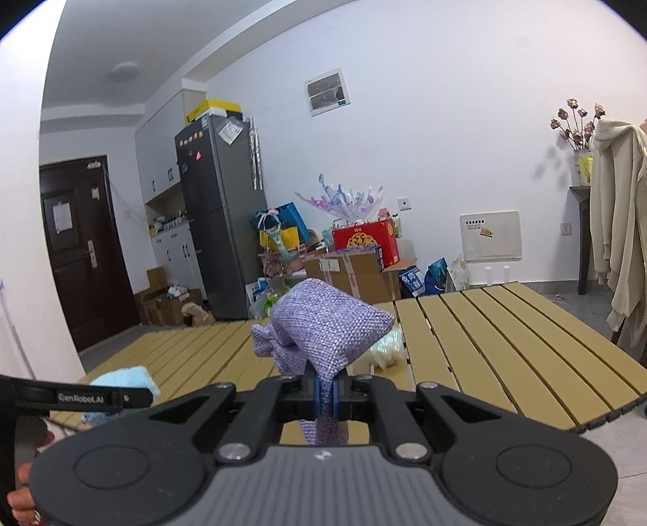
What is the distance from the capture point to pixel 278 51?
209.9 centimetres

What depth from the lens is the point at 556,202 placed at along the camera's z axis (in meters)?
1.532

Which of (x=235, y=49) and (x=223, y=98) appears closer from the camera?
(x=235, y=49)

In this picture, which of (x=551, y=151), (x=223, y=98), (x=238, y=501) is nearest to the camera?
(x=238, y=501)

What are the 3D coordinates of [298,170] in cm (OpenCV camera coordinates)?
(-23.2, -104.4, 243.5)

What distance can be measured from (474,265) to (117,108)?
4165 millimetres

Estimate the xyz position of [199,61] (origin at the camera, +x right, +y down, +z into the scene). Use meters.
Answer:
(-1.270, -2.319, 2.164)

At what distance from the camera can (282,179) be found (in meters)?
2.538

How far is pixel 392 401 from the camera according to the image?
0.080 m

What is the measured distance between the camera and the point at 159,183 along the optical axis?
295.0 cm

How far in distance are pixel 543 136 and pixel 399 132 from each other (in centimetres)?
106.6

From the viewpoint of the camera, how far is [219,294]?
2566mm

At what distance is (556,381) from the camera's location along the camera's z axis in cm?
29.9

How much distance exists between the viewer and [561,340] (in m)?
0.383

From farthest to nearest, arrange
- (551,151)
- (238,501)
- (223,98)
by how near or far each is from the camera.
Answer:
(223,98), (551,151), (238,501)

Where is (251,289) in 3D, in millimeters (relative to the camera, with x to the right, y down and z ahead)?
(-585, -20, 2352)

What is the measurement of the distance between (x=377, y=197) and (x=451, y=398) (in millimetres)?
2241

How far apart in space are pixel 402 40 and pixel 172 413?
257.5 cm

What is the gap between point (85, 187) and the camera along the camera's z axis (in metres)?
2.516

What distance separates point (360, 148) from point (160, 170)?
7.611 ft

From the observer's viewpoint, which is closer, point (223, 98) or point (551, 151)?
point (551, 151)

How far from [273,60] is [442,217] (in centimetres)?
209.0

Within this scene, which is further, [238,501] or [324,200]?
[324,200]
